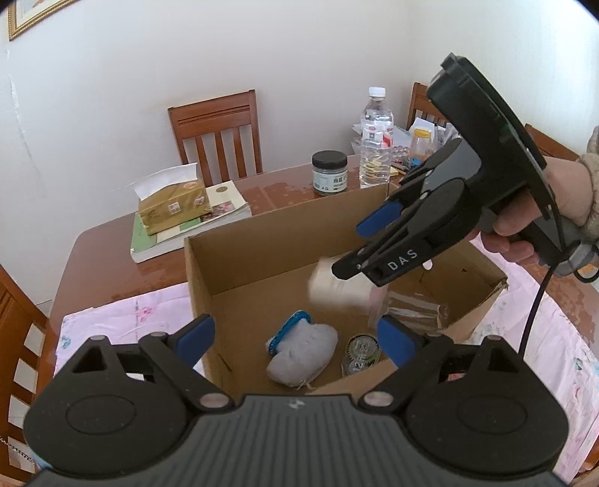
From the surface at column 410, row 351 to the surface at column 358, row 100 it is 1458 mm.
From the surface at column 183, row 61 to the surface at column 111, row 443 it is 1270 mm.
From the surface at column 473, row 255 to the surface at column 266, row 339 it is 256 mm.
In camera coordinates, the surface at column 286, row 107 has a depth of 1184 mm.
